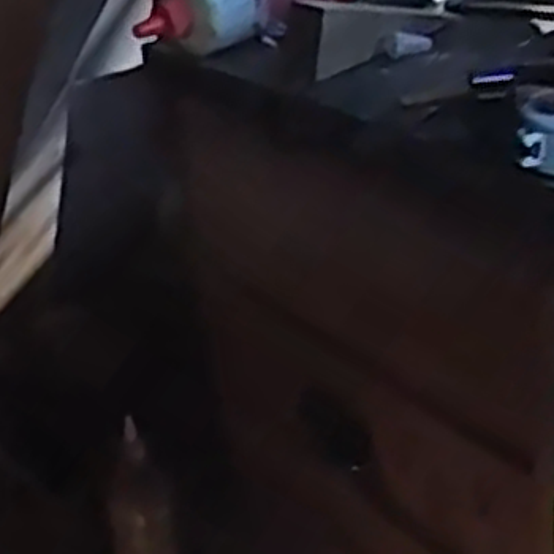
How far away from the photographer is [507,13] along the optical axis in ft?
2.87

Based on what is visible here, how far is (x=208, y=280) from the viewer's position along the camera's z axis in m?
1.31

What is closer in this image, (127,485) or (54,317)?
(127,485)

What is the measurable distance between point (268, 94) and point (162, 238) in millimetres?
615

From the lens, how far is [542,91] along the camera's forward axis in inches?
24.67

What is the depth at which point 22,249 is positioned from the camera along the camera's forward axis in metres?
1.63

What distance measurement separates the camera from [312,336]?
112.4cm

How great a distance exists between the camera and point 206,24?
86.4 centimetres

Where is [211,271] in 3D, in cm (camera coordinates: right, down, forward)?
(-7.8, -0.6, 129.8)

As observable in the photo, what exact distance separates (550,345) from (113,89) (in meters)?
0.73

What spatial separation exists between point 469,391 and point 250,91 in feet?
1.03

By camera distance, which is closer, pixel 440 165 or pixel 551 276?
pixel 440 165

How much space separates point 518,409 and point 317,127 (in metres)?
0.28

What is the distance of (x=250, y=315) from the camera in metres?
1.21

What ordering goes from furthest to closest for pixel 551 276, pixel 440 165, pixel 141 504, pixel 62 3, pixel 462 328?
pixel 62 3 > pixel 141 504 > pixel 462 328 > pixel 551 276 > pixel 440 165

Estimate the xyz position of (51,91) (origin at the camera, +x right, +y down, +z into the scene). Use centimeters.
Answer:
(-31.0, -25.5, 151.8)

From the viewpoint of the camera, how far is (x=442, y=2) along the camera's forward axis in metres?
0.90

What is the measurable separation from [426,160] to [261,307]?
524 millimetres

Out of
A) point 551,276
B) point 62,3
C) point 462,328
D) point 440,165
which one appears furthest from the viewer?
point 62,3

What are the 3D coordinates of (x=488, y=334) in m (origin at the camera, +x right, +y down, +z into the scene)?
(0.170, 0.047, 0.872)

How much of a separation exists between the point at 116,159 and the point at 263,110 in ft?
2.04

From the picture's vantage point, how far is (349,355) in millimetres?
1066
